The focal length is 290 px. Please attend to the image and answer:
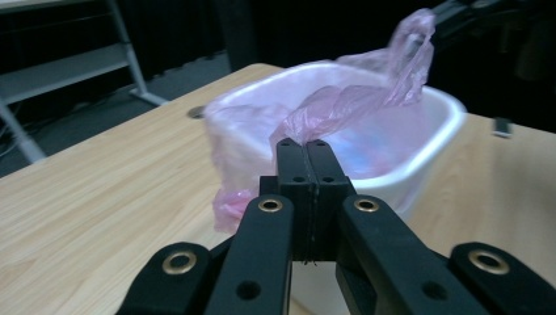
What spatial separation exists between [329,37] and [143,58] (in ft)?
6.044

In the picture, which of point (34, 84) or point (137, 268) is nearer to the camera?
point (137, 268)

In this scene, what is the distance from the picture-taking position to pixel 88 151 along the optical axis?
0.424m

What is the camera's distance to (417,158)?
13.8 centimetres

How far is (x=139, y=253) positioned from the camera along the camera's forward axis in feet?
0.915

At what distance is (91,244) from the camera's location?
0.289 metres

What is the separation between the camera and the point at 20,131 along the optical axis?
1.580 meters

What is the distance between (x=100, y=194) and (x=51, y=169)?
0.354ft

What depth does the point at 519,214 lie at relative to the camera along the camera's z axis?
302 mm

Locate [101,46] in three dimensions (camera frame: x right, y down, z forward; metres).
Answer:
(-1.193, -0.751, 1.908)

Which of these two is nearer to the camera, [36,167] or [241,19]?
[36,167]

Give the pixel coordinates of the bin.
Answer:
[425,125]

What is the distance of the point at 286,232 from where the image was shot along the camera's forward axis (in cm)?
6.5

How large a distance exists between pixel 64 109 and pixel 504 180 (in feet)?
7.910

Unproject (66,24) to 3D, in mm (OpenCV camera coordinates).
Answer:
(-1288, -811, 1716)

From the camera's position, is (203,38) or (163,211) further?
(203,38)

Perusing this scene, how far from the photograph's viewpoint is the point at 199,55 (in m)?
2.762

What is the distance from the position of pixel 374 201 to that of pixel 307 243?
0.025 meters
